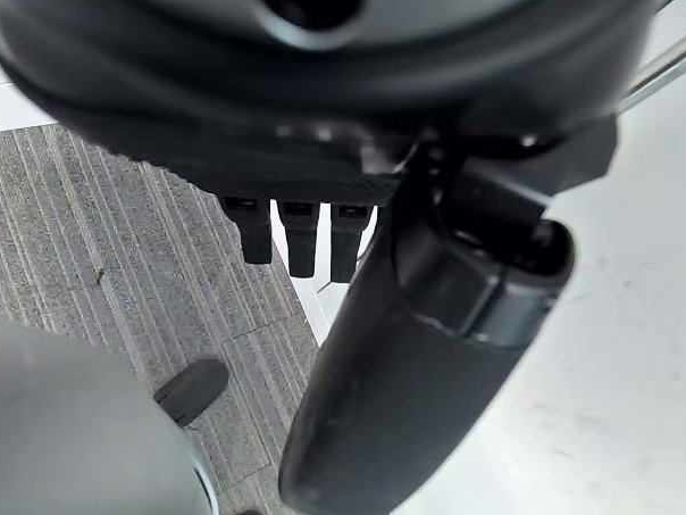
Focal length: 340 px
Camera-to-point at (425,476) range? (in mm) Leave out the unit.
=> 71
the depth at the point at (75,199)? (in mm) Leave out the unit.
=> 566
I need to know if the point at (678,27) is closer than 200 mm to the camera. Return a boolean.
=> true
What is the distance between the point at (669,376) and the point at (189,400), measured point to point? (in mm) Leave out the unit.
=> 573
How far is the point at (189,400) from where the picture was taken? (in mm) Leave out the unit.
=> 533
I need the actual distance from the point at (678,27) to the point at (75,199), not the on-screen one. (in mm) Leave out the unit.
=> 702
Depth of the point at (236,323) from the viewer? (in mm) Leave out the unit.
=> 601
